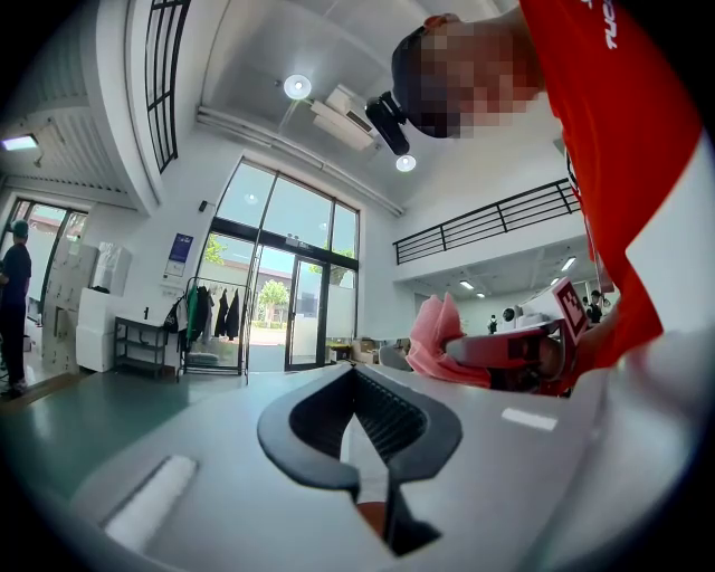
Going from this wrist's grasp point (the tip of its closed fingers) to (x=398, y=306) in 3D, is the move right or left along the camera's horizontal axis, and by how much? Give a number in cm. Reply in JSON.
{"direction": "right", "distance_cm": 140.2}

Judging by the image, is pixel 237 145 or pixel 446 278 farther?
pixel 446 278

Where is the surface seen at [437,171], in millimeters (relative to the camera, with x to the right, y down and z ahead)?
(2668, -3563, 4508)

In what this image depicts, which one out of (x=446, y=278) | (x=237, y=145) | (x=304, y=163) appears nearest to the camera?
(x=237, y=145)

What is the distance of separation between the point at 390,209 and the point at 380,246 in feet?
4.807

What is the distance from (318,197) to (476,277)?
5.483 m

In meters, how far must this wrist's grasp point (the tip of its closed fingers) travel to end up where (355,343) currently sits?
3.805

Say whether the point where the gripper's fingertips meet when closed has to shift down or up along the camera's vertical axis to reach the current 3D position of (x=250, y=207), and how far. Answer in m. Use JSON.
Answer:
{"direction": "up", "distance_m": 1.683}

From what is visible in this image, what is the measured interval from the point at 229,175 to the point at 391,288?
5.090m

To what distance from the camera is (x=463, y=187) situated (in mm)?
3900

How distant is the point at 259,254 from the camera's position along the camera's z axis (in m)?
3.139

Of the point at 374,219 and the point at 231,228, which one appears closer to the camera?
the point at 231,228

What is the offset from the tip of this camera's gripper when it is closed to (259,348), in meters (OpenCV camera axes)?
(-1.801, 1.196, 2.748)

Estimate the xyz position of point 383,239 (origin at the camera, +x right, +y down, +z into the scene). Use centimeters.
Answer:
(96.1, -139.1, 530.7)

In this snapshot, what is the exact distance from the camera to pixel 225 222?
2704 millimetres

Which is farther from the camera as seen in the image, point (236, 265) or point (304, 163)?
point (304, 163)

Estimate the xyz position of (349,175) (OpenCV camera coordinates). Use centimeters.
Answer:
(-13.1, -291.7, 416.1)

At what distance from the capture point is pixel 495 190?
323.1 centimetres

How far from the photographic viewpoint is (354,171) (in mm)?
4609

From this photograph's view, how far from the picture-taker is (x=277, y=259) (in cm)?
339.3

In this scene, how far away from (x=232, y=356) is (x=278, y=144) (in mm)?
4621

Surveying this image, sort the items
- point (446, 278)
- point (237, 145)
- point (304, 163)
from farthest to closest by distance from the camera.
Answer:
point (446, 278), point (304, 163), point (237, 145)

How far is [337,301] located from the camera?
422.3 cm

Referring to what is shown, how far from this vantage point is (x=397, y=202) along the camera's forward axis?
5604 millimetres

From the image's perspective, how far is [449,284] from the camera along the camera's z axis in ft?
18.508

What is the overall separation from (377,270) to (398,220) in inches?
85.91

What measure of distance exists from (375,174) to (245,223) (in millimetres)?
4382
